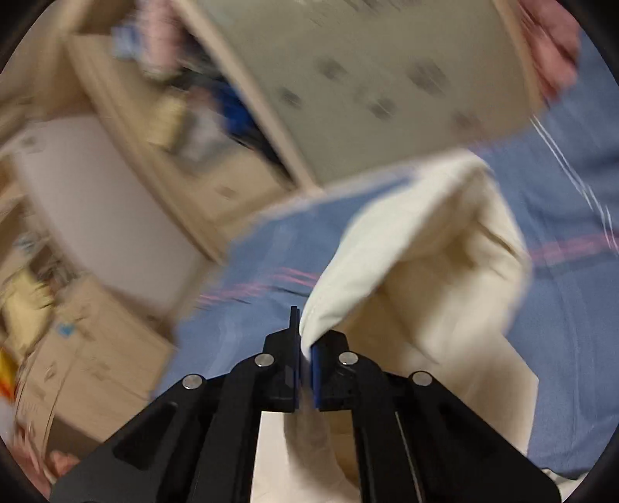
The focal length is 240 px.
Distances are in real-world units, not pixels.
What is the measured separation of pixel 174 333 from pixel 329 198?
162.4cm

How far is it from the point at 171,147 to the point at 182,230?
4.092ft

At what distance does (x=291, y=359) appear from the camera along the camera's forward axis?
0.083 m

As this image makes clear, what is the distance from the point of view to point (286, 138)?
2.092ft

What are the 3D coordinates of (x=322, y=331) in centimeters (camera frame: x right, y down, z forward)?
(0.7, 3.2, 9.3)

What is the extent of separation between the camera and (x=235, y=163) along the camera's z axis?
0.819 meters

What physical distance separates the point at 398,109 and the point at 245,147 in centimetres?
52.3

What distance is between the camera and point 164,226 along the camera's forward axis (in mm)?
1764

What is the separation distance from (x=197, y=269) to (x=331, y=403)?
215.3 centimetres

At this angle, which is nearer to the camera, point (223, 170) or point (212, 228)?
point (223, 170)

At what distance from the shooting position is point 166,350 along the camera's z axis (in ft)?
3.927

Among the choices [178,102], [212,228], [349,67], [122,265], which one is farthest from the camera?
[122,265]

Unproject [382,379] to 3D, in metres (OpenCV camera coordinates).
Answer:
(0.025, 0.041, 0.066)

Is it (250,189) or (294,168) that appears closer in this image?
(294,168)

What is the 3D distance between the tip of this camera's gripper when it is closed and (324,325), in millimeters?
37

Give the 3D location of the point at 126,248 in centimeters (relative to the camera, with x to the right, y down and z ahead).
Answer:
(-136.4, -3.6, 143.9)

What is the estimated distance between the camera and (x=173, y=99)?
0.711m

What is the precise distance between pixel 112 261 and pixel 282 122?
5.197 feet

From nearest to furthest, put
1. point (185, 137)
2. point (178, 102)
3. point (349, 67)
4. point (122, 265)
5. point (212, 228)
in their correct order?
point (349, 67), point (178, 102), point (185, 137), point (212, 228), point (122, 265)

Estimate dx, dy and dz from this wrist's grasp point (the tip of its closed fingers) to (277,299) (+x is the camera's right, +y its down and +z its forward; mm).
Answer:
(-46, 37, 243)

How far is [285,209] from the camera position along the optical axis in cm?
70.4

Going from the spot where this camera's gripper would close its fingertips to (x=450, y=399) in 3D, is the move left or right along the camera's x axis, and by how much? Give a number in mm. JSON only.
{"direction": "right", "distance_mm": 44}

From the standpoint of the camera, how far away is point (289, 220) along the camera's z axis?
1.953ft

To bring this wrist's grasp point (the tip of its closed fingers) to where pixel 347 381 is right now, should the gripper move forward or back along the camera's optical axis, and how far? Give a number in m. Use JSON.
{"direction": "back", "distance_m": 0.058}

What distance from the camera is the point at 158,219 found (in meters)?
1.721

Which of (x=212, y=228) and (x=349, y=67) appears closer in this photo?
(x=349, y=67)

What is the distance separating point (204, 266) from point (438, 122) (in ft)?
6.791
